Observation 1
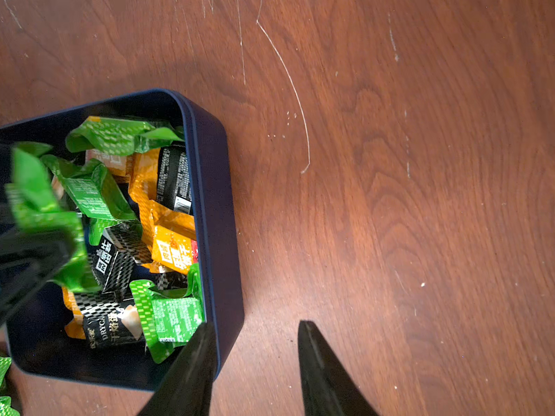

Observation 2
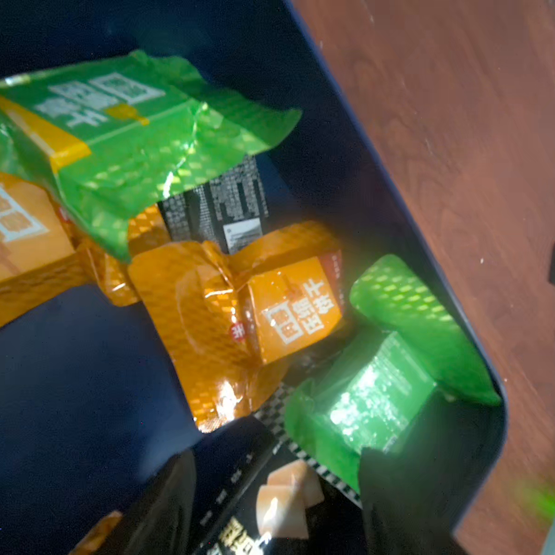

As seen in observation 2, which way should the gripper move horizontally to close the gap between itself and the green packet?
Right
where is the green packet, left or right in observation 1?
Left
